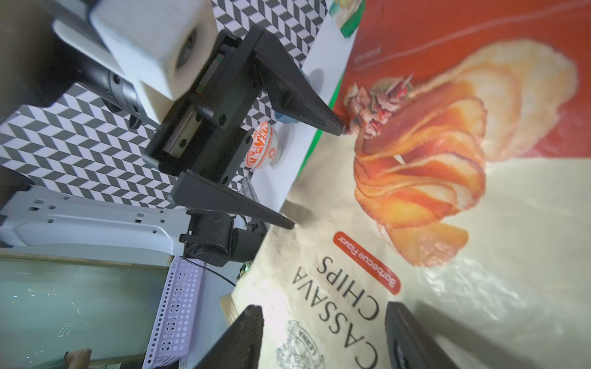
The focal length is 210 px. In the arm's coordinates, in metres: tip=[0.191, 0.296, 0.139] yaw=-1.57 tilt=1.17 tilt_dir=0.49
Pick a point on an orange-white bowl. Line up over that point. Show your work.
Orange-white bowl: pixel (262, 147)
Spot straight below the gripper: (350, 310)
Error right in the image: about -0.260 m
Error up in the image: about 0.293 m
Image right, in the arm's axes = (cos(yaw), sin(yaw)) = (cos(-1.57), sin(-1.57)) = (0.001, -1.000)
Image up, in the arm's axes = (-sin(yaw), cos(yaw)) = (1.000, 0.001)
Move = error right * image right + error up * image up = -0.260 * (0.001, -1.000) + 0.293 * (1.000, 0.001) = (0.293, 0.260) m
New position = tip + move = (0.191, 0.296) + (0.293, 0.260) = (0.484, 0.556) m
Distance to move = sqrt(0.293^2 + 0.260^2) = 0.392 m
Lined up already (within 0.02 m)? 0.392 >= 0.02, so no
